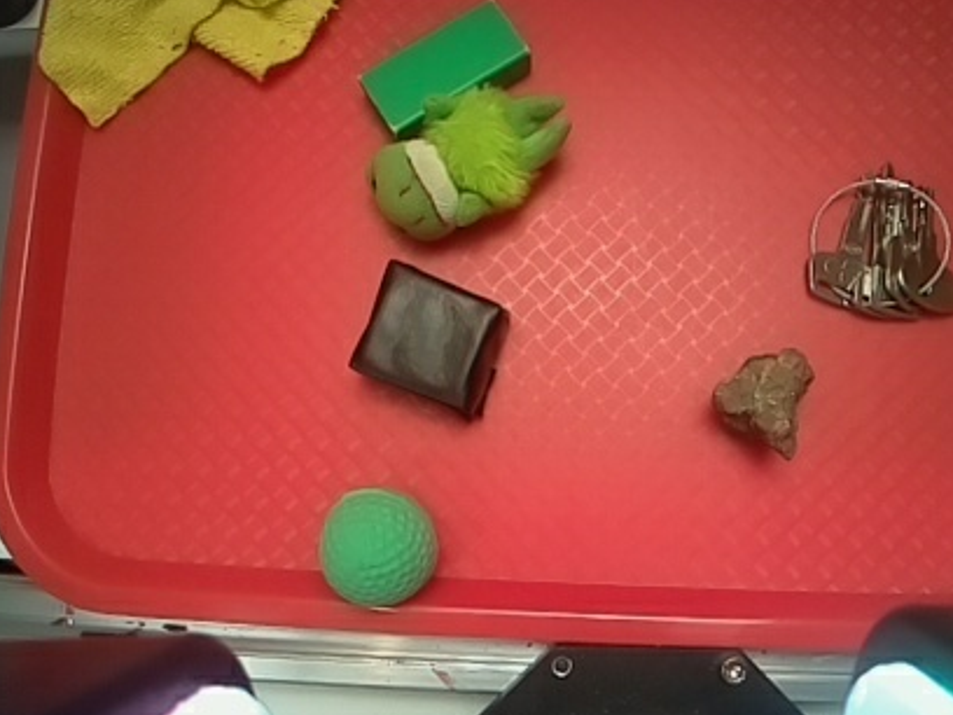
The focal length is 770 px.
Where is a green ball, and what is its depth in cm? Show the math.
Position in the image: (377, 547)
Opposite edges: (321, 549), (437, 549)
Size in pixels = 437 - 321 = 116 px
Real size ≈ 3.7 cm
Distance from the camera = focal length · real size / size in pixels = 770 · 3.7 / 116 = 24.6 cm
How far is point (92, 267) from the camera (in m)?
0.296
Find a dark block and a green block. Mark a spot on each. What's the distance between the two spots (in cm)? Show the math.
Dark block: pixel (430, 335), depth ≈ 26.3 cm
Green block: pixel (444, 64), depth ≈ 28.4 cm
Offset across the image ≈ 10.3 cm
Depth offset = 28.4 - 26.3 = 2.1 cm
Straight-line distance = √(offset across the image² + depth offset²) = √(10.3² + 2.1²) = 10.5 cm
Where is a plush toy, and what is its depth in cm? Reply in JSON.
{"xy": [468, 157], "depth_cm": 27.1}
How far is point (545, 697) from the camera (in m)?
0.259
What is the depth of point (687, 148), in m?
0.291
